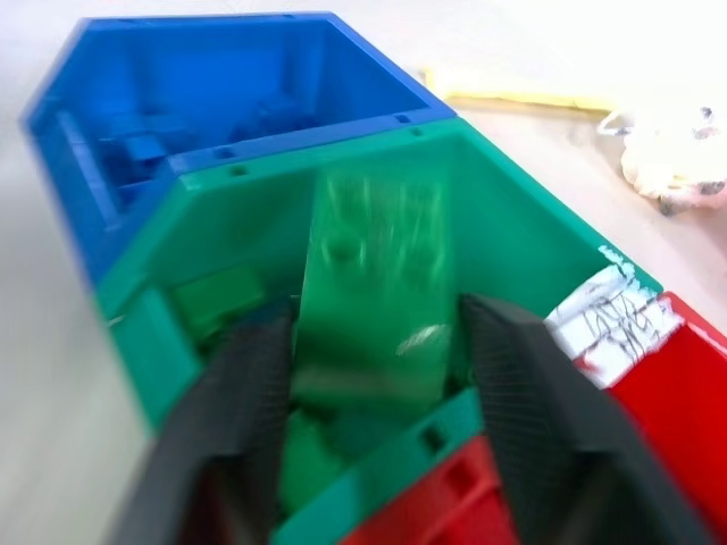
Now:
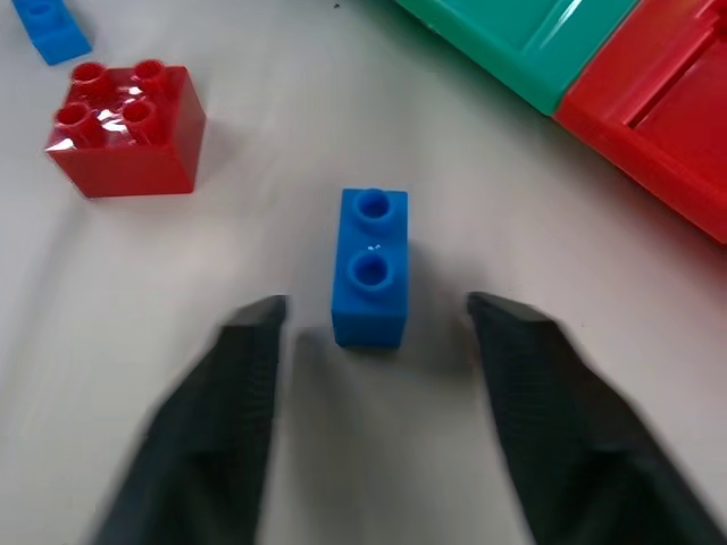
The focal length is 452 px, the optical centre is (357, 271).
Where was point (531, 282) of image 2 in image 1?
out of view
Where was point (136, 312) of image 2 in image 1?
out of view
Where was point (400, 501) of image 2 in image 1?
out of view
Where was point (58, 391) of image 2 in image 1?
out of view
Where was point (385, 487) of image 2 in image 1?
out of view
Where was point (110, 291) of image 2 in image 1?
out of view
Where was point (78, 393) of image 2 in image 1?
out of view
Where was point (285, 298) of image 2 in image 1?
moved
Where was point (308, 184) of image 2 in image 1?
out of view
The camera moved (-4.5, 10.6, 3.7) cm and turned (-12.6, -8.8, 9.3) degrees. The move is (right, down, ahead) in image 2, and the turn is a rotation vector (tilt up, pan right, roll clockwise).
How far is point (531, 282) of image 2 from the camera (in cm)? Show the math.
Same point in image 1: out of view, so can't triangulate
Depth by eye ≈ 11.5 cm
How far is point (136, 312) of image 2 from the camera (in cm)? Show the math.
Same point in image 1: out of view, so can't triangulate
Depth by eye ≈ 11.6 cm
